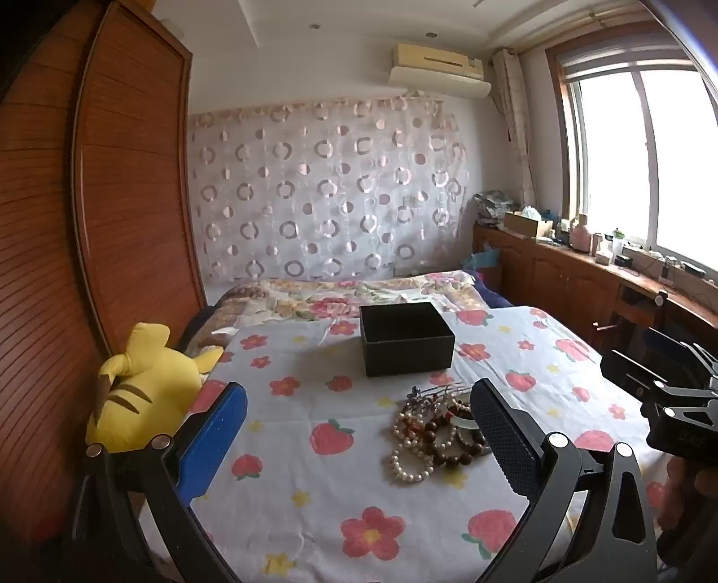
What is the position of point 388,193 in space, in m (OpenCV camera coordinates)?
(0.238, -0.890, 2.069)

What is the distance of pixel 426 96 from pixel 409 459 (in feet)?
8.197

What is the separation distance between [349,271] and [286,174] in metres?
0.948

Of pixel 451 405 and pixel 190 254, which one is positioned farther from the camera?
pixel 190 254

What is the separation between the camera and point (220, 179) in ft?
6.003

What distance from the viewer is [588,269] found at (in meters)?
1.100

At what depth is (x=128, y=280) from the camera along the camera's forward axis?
2.183 feet

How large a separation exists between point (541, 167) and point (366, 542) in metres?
2.495

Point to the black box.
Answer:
(405, 339)

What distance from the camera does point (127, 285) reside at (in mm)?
658

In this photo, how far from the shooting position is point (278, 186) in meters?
1.934

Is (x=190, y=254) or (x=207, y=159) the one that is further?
(x=207, y=159)

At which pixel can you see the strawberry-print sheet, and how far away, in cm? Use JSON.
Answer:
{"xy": [314, 493], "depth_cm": 21.4}

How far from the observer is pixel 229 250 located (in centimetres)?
205.9

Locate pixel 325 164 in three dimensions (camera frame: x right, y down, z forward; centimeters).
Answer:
(-25.6, -108.4, 192.1)

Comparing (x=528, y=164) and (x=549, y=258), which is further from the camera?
(x=528, y=164)

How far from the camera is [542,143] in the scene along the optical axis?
157.7 centimetres

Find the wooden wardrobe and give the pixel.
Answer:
(112,202)

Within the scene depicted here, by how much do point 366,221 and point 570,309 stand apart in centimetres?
161.7

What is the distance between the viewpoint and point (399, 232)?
2.205m
